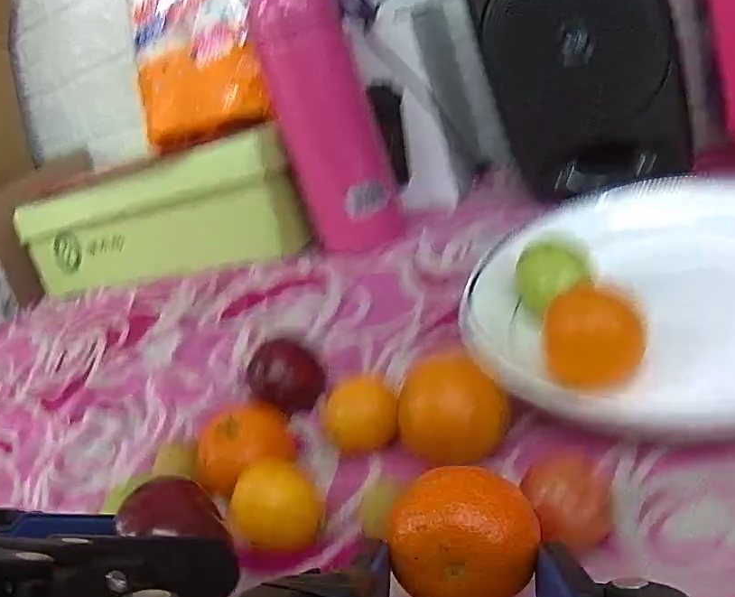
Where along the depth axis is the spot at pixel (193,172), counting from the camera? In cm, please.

approximately 46.7 centimeters

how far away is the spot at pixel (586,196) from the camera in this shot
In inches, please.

approximately 16.7 inches

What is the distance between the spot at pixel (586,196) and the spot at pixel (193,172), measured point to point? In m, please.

approximately 0.271 meters

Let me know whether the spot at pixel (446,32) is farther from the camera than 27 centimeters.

yes

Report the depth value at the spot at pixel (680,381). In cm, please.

approximately 24.6 centimeters

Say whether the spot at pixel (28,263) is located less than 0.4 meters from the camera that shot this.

no

